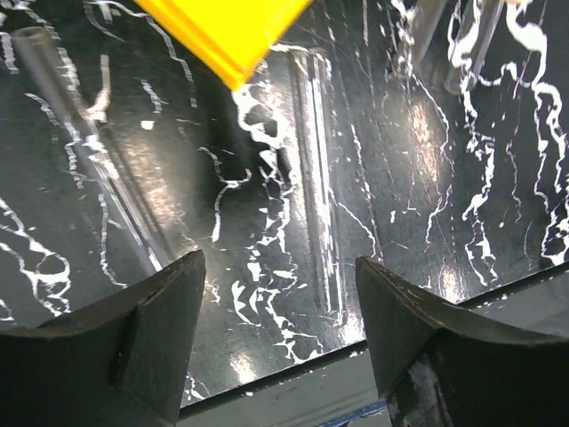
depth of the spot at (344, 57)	196 mm
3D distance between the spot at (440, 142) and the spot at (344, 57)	83 mm
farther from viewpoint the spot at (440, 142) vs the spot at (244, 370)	the spot at (244, 370)
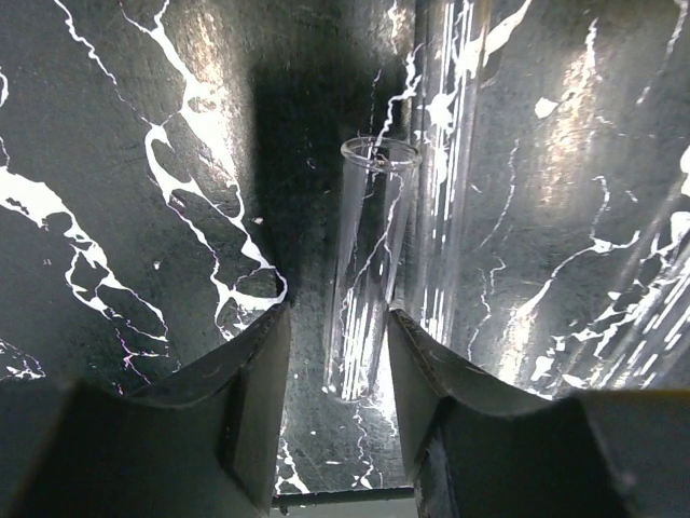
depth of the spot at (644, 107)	122 mm
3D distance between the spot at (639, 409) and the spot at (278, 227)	115 mm
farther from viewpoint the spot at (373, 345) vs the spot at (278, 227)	the spot at (373, 345)
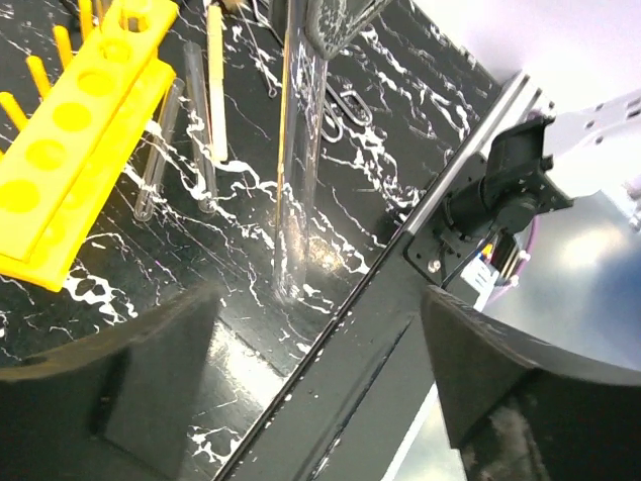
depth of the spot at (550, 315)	496 mm
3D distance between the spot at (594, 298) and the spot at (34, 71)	667 mm
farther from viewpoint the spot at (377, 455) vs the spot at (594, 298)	the spot at (594, 298)
